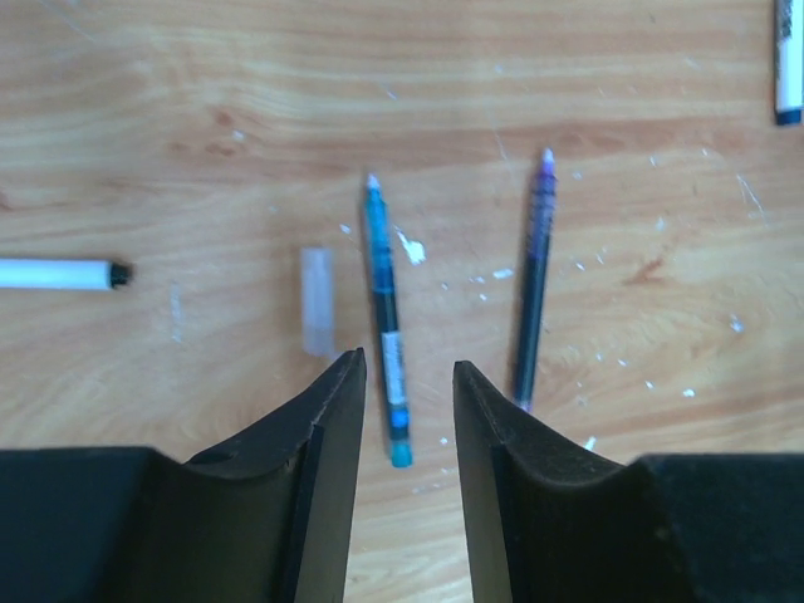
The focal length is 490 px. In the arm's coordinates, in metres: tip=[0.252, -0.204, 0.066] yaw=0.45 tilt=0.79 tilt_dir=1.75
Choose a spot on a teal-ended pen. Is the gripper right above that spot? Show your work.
Teal-ended pen: at (383, 289)
Where the gripper would land: (375, 336)
Offset right in the picture ≈ 0.002 m
Offset up in the picture ≈ 0.019 m
Picture right, in the arm's axes = (cos(yaw), sin(yaw)) = (cos(0.45), sin(0.45)) = (0.900, 0.435)
Picture up, in the arm's axes = (-sin(yaw), cos(yaw)) = (-0.435, 0.900)
Move = offset right · picture right + offset up · picture up = 0.002 · (0.900, 0.435) + 0.019 · (-0.435, 0.900) = (-0.006, 0.018) m
New position = tip + move = (0.252, -0.204) + (-0.006, 0.018) = (0.246, -0.186) m
Distance to move = √((-0.006)² + 0.018²) = 0.019 m
Lined up (within 0.02 m)? 0.019 < 0.02, so yes
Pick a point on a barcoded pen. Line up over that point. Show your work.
Barcoded pen: at (537, 251)
Where the gripper would land: (375, 336)
Offset right in the picture ≈ 0.067 m
Offset up in the picture ≈ 0.035 m
Picture right, in the arm's axes = (cos(yaw), sin(yaw)) = (cos(0.45), sin(0.45)) = (0.900, 0.435)
Picture up, in the arm's axes = (-sin(yaw), cos(yaw)) = (-0.435, 0.900)
Move = offset right · picture right + offset up · picture up = 0.067 · (0.900, 0.435) + 0.035 · (-0.435, 0.900) = (0.045, 0.061) m
New position = tip + move = (0.252, -0.204) + (0.045, 0.061) = (0.297, -0.143) m
Distance to move = √(0.045² + 0.061²) = 0.076 m
Lined up already (within 0.02 m)? 0.076 ≥ 0.02, so no
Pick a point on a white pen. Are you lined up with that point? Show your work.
White pen: at (73, 275)
Where the gripper would land: (375, 336)
Offset right in the picture ≈ -0.105 m
Offset up in the picture ≈ 0.024 m
Picture right, in the arm's axes = (cos(yaw), sin(yaw)) = (cos(0.45), sin(0.45)) = (0.900, 0.435)
Picture up, in the arm's axes = (-sin(yaw), cos(yaw)) = (-0.435, 0.900)
Move = offset right · picture right + offset up · picture up = -0.105 · (0.900, 0.435) + 0.024 · (-0.435, 0.900) = (-0.105, -0.024) m
New position = tip + move = (0.252, -0.204) + (-0.105, -0.024) = (0.147, -0.228) m
Distance to move = √((-0.105)² + (-0.024)²) = 0.108 m
Lined up (within 0.02 m)? 0.108 ≥ 0.02, so no
